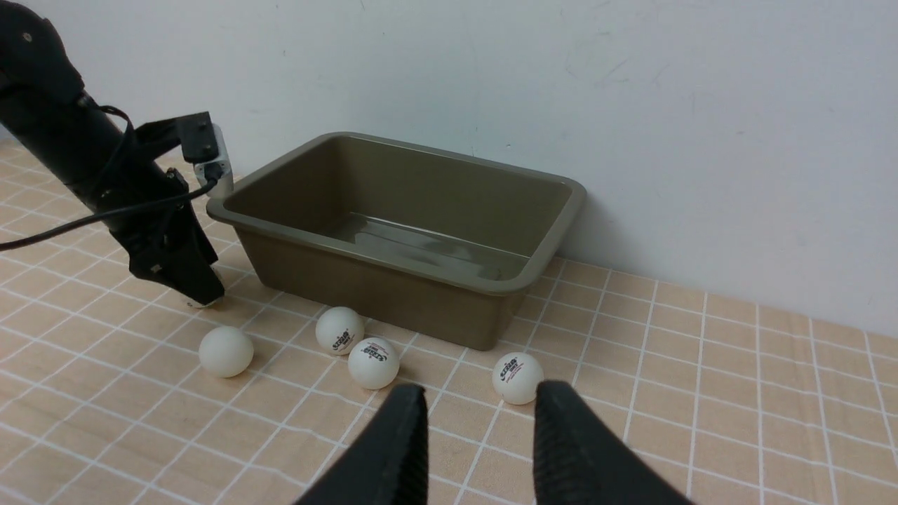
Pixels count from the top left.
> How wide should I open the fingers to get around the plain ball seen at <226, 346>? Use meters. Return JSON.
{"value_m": 0.04}
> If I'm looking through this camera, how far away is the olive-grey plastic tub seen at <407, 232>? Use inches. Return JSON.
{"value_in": 28}
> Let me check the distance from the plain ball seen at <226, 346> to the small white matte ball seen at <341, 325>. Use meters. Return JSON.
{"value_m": 0.09}
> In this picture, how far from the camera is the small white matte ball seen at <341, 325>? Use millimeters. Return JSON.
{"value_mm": 520}
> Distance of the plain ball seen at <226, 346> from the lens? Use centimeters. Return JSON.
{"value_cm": 49}
